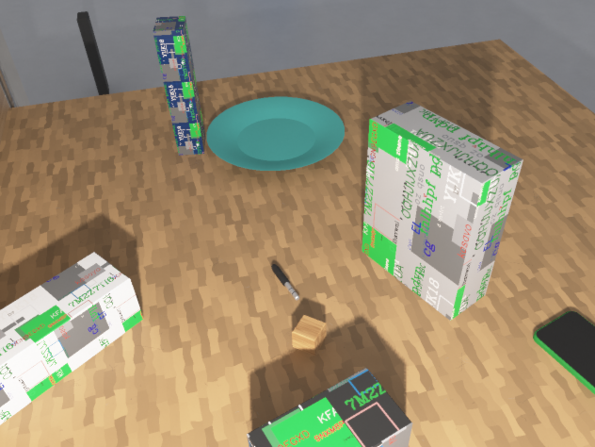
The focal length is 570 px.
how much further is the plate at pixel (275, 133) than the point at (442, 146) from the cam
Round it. It's 16 inches farther away.
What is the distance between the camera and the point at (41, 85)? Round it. Around 98 inches.
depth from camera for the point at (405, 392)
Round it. Roughly 23 inches.
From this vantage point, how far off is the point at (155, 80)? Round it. Roughly 98 inches.
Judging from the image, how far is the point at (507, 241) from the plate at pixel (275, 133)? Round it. Around 17 inches, point to point.
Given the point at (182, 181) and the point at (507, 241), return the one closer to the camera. Closer: the point at (507, 241)
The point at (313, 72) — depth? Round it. It's roughly 46 inches from the lens.
